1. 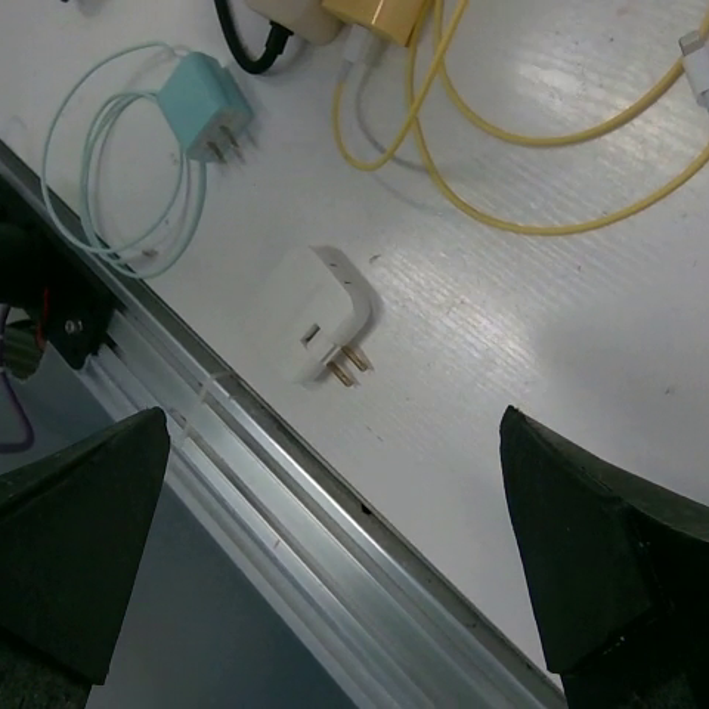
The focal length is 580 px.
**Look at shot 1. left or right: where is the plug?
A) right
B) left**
B)

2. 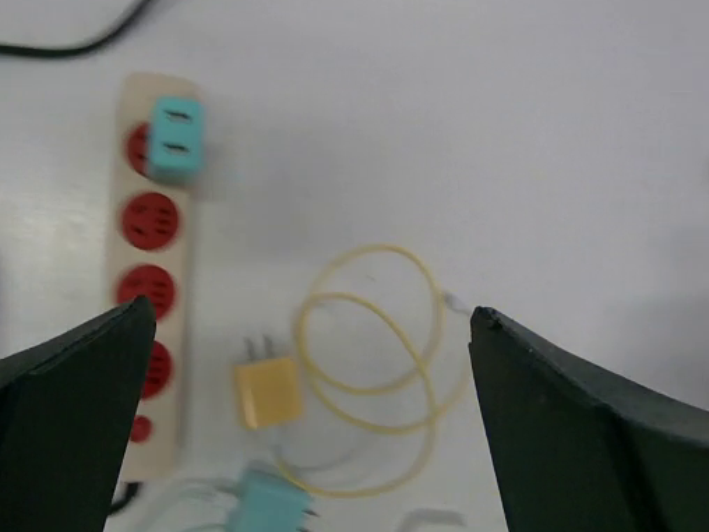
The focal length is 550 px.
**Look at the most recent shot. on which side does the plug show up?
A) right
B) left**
B)

